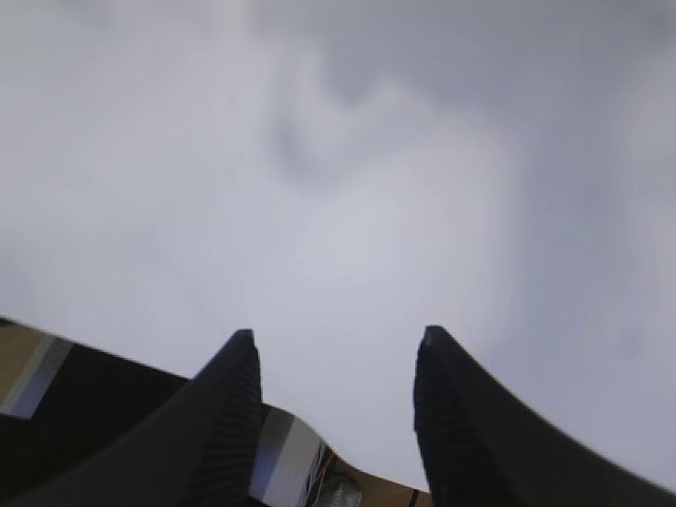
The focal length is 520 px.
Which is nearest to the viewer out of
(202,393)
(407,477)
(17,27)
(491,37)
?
(202,393)

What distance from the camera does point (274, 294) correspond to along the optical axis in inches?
11.24

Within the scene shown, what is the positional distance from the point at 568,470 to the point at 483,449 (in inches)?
0.48

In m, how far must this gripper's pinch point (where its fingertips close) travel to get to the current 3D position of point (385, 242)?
0.150

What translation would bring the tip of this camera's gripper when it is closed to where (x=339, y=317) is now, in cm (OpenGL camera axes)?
(0.1, -2.1, -16.4)

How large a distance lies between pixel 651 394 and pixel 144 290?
0.281 metres

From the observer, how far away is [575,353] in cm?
27.5

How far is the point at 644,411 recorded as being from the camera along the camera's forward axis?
0.281m

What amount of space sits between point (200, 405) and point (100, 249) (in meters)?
0.233

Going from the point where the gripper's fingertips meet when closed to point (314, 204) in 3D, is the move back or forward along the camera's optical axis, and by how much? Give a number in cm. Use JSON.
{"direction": "forward", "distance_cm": 14.5}

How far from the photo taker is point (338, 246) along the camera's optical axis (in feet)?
0.892

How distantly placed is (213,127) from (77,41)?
7.7cm

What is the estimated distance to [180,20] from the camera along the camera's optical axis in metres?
0.245

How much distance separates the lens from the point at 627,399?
0.920 ft

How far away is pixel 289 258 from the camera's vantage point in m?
0.277

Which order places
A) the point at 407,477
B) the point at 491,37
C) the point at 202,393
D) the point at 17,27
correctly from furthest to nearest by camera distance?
the point at 407,477, the point at 17,27, the point at 491,37, the point at 202,393

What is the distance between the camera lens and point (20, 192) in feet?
0.931

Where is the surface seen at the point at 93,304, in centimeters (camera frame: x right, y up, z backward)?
(-14.2, -4.1, -30.0)

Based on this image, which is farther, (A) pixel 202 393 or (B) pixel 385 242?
(B) pixel 385 242

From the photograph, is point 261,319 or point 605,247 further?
point 261,319

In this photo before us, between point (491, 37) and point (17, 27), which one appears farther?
point (17, 27)

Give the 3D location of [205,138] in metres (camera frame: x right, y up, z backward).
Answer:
(-0.068, 0.048, -0.262)

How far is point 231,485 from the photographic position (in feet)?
0.300

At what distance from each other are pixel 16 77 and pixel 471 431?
0.282m

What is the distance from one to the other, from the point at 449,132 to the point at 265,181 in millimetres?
94

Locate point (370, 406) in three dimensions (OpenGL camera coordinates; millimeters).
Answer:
(17, -100, -301)

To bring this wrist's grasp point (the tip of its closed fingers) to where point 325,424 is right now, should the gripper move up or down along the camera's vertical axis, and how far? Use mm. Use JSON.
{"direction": "down", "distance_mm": 88}
